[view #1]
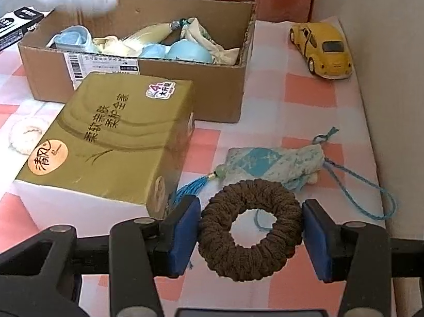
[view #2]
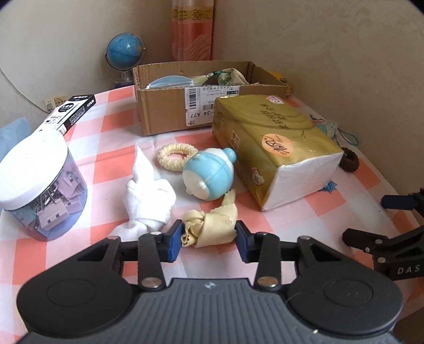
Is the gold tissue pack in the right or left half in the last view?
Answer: right
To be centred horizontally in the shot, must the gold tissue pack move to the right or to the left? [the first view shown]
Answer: right
